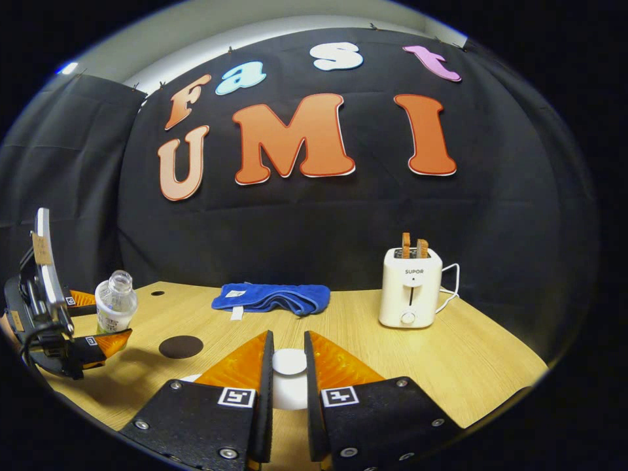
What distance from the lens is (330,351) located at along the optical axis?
11.3cm

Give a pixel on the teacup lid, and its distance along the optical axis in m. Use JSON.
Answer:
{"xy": [290, 361], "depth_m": 0.105}

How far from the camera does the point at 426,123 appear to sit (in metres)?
0.437

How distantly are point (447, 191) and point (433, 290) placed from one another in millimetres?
309

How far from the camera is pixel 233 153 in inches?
23.49

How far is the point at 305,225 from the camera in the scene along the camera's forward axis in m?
0.583

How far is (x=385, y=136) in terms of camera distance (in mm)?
482

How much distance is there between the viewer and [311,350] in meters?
0.113

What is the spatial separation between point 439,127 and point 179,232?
0.939 metres

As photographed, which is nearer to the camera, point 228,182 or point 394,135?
point 394,135

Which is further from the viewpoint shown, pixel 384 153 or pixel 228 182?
pixel 228 182

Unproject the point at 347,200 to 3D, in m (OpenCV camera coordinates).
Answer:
(0.091, -0.104, 0.543)

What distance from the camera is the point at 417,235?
0.515 meters

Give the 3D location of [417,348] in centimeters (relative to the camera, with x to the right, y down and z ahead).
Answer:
(18.8, 21.7, 28.4)

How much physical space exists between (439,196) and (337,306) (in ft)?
1.385

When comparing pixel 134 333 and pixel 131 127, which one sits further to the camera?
pixel 131 127

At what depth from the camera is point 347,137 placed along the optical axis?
510 millimetres

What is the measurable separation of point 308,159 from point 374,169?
18.1 centimetres
